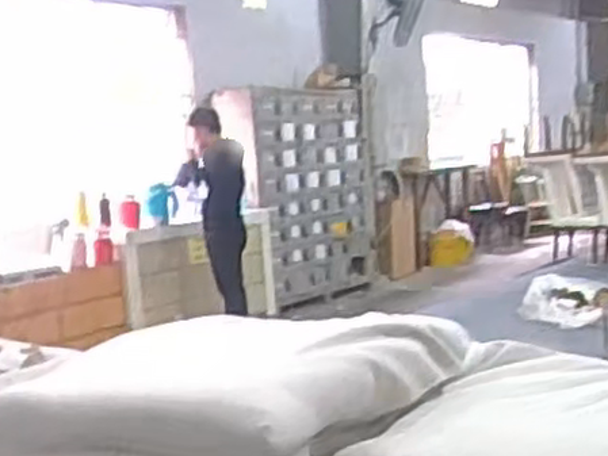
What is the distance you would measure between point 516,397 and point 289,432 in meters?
0.307

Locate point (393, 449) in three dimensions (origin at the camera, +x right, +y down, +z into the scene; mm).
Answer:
(96, 239, 1024)

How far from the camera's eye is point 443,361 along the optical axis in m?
1.275

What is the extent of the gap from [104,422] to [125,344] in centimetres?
37.4

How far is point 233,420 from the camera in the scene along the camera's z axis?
0.998 meters

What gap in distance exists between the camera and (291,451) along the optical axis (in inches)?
40.70

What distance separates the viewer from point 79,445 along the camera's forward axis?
3.785 ft

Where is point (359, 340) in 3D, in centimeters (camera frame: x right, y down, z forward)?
(7.1, 14.5, 123.1)

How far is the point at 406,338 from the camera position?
48.75 inches

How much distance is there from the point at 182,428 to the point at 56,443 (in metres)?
0.209

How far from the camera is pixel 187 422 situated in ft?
3.427

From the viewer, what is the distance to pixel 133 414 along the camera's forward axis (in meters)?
1.088

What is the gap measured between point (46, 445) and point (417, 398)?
17.96 inches

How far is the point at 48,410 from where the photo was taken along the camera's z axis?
115.2 centimetres

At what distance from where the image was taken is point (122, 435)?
1107 mm

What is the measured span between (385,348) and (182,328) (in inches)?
15.73

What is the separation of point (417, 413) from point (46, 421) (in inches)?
17.47

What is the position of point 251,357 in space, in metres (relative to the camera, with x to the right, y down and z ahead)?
(-0.070, 0.175, 1.294)
